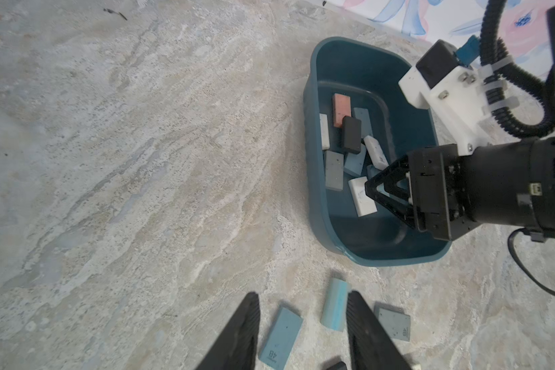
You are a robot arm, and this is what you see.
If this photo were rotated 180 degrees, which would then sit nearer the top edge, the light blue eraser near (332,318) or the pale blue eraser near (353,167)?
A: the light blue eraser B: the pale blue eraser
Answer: A
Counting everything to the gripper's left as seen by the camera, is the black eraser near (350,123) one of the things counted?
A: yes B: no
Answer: B
